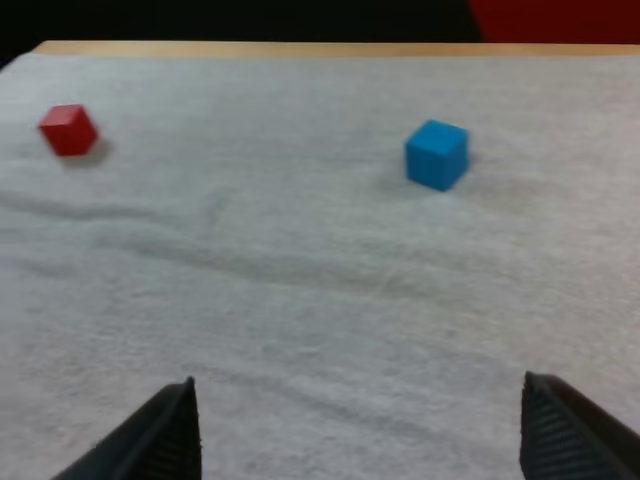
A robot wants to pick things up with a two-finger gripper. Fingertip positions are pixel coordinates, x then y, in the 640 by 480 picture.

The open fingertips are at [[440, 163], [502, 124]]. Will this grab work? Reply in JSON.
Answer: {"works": false, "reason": "finger_hits_object"}

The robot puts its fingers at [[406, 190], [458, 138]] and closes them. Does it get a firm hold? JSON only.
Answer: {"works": true}

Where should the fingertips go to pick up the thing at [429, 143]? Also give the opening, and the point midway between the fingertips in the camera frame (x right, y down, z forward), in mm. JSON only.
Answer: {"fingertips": [[417, 192], [481, 149]], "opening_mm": 76, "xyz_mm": [105, -68, 522]}

